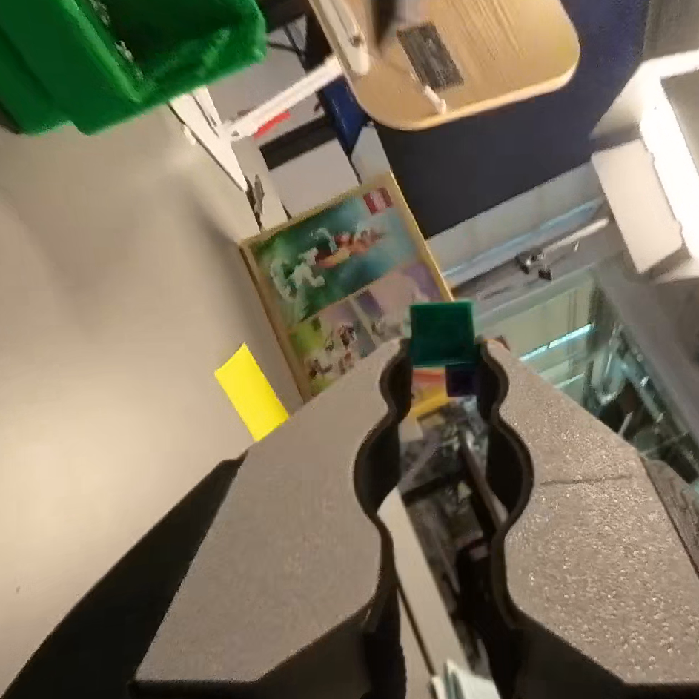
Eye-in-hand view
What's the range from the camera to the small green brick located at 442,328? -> 5.8 inches
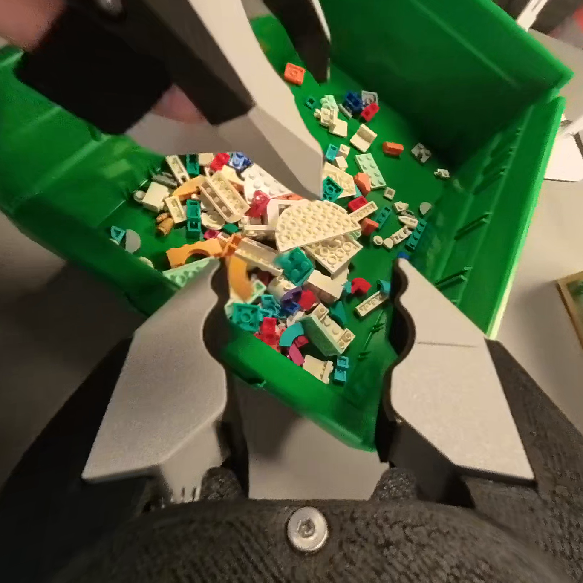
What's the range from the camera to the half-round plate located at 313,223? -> 9.1 inches
